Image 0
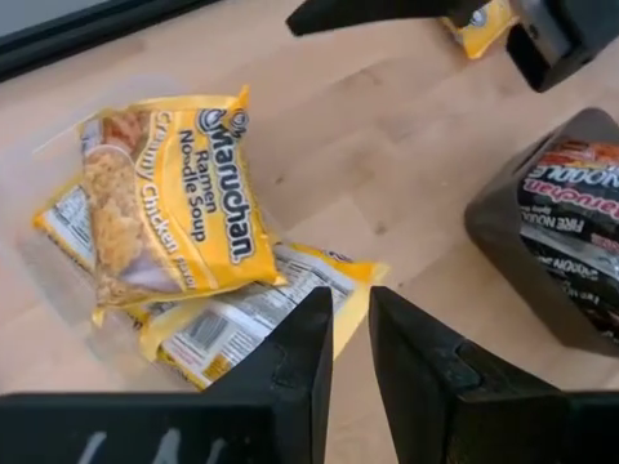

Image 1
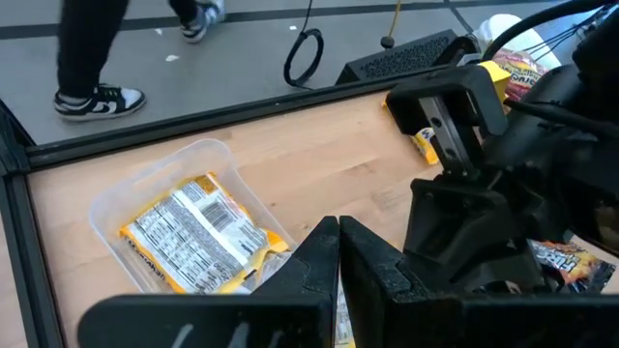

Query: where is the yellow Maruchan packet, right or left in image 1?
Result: left
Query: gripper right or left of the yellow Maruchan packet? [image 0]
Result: right
